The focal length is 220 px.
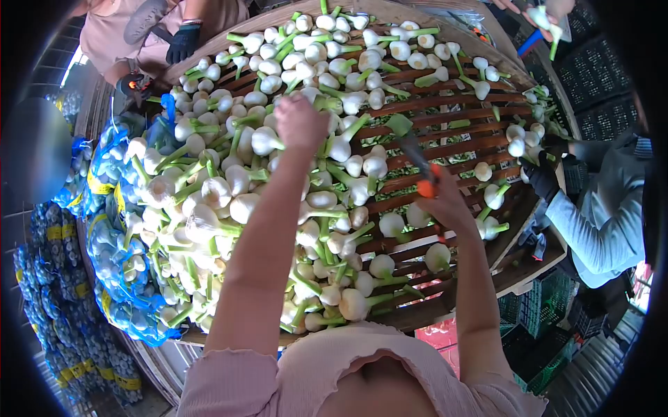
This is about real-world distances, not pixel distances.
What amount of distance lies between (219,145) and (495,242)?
2.365ft

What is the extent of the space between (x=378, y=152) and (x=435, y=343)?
1530 mm

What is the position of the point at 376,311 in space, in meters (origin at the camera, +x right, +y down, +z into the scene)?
(0.117, 0.243, 0.502)

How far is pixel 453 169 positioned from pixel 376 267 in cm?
30.5

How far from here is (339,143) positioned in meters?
0.430

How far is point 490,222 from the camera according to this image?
1.424 ft

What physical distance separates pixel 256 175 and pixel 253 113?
0.194 meters

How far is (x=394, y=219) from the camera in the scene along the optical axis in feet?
1.551

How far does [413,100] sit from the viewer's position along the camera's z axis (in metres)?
0.456

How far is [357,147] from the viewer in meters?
0.495

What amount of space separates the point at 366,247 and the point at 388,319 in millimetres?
185

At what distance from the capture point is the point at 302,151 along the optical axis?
25.8cm

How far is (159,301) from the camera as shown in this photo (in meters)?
0.513

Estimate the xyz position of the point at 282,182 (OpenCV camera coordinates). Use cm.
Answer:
(-5.7, -4.1, 25.2)

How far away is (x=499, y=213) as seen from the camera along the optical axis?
0.470 meters

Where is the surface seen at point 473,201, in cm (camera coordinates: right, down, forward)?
(38.3, -3.9, 48.5)

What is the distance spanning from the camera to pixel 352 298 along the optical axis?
1.356ft
